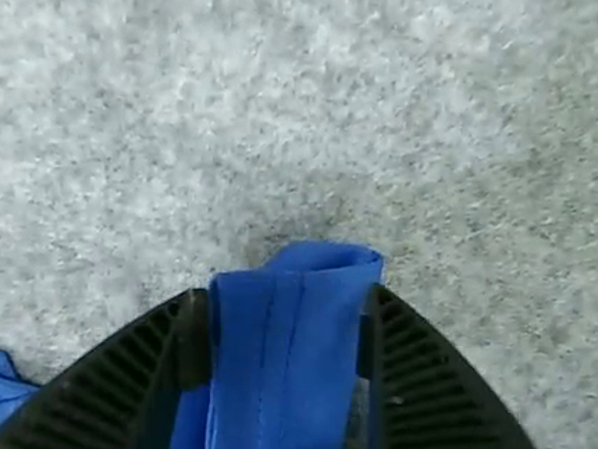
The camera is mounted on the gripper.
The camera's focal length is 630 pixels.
Input: Tell me the depth offset from the point at [132, 420] to the point at [486, 231]. In mm, please.
Output: Roughly 55 mm farther from the camera.
Input: Tell me the depth offset from the point at [429, 403] to the point at [395, 128]. In mm, please.
Output: Roughly 40 mm farther from the camera.
Input: I'd like the distance from the camera to the point at [109, 173]. In mm, please.
Output: I'd estimate 136 mm.
Input: What is the depth value of the point at [232, 78]? In mm, please.
Output: Maybe 130 mm.
